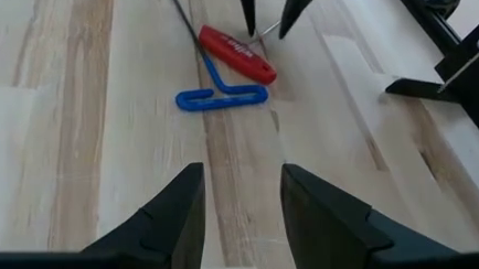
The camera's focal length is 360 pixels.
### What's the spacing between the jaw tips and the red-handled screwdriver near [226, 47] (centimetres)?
21.6 cm

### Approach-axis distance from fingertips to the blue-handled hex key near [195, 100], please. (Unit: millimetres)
161 mm

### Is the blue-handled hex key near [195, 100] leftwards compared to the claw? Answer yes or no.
yes

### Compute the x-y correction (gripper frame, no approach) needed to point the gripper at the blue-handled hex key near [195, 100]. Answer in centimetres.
2.3 cm to the left, 2.6 cm down

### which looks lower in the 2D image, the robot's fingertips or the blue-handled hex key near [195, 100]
the robot's fingertips

